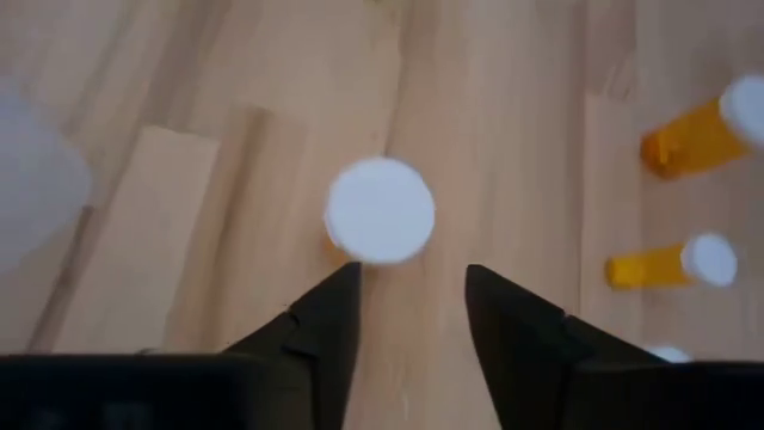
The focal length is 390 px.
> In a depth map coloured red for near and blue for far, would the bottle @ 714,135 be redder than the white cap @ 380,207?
no
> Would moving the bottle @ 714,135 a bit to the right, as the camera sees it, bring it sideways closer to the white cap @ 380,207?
no
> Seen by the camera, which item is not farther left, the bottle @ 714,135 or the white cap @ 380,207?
the bottle
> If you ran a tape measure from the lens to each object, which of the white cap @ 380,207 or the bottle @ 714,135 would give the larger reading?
the bottle
